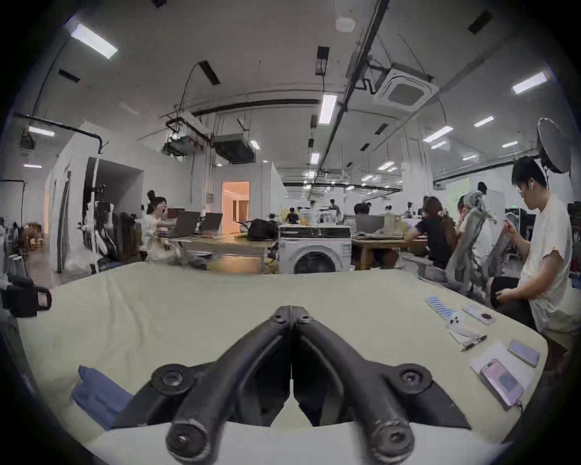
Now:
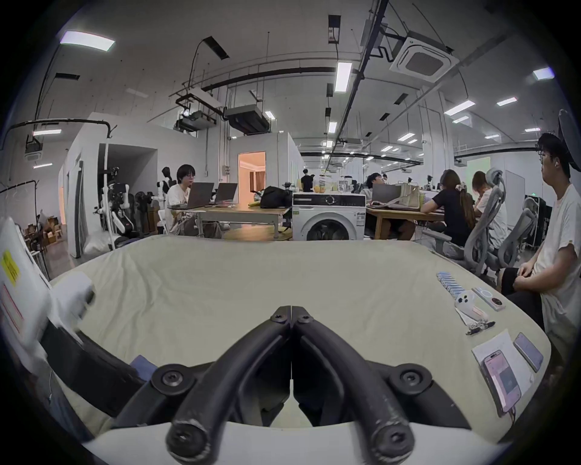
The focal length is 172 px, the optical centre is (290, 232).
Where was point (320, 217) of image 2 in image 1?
[306, 250]
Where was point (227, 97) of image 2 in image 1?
[215, 124]
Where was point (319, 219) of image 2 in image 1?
[305, 251]
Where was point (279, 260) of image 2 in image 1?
[271, 294]
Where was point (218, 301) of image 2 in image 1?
[215, 338]
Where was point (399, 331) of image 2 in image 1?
[397, 356]
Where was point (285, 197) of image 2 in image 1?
[272, 229]
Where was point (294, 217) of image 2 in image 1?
[280, 249]
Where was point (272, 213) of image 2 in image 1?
[259, 245]
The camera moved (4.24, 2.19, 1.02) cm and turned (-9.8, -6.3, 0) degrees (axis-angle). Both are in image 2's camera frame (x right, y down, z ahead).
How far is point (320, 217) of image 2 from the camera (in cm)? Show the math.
In image 1: (306, 250)
Lens distortion: small
Corrected for the turn = (306, 250) rotated by (9.8, 6.3, 0) degrees = (325, 221)
Parallax in x = 325 - 320 = 5 px, too small to triangulate
Estimated depth ≈ 131.5 cm
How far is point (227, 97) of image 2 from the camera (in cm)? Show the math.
In image 1: (215, 124)
Lens distortion: too large to triangulate
Estimated depth ≈ 456.0 cm
